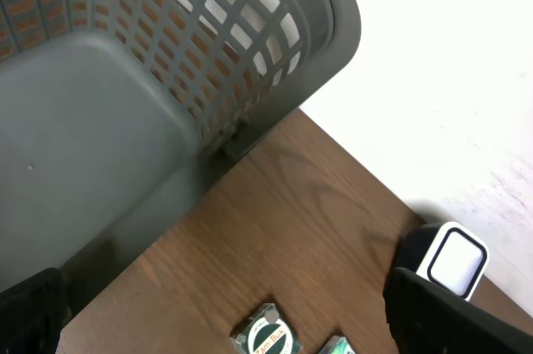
[request] How far are the pincers' tips from the grey basket at pixel x=88, y=96?
[reply] about 35.7 centimeters
